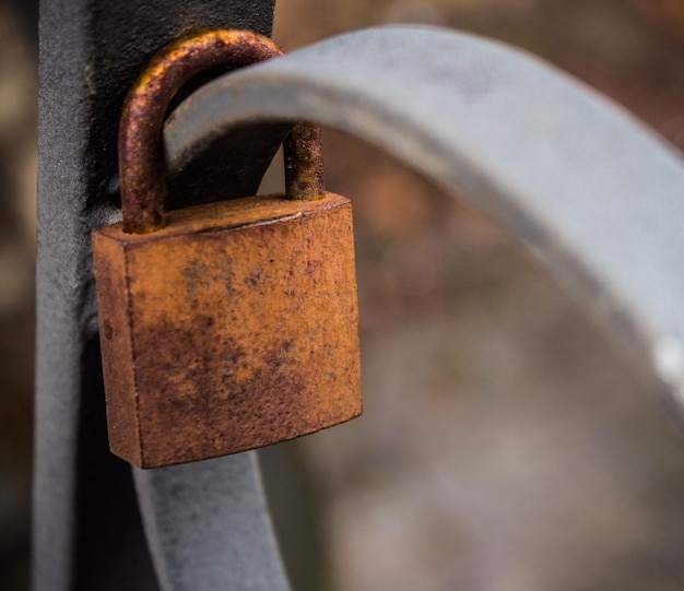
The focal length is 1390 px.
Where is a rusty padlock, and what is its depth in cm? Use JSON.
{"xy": [221, 296], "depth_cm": 21.4}
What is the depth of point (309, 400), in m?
0.227
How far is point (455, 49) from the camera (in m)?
0.168
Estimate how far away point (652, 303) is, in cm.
14.4
